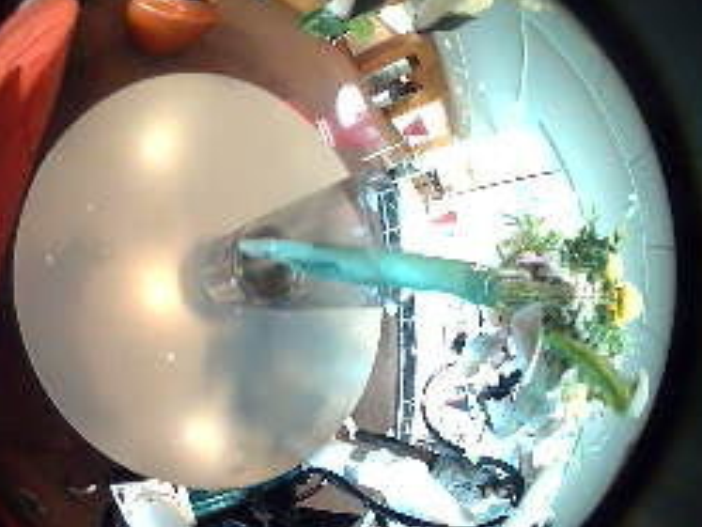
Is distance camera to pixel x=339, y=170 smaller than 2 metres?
yes
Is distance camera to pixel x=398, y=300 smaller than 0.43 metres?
yes
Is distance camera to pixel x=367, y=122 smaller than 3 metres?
yes
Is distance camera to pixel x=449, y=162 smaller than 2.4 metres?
no
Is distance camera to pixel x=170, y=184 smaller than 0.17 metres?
no
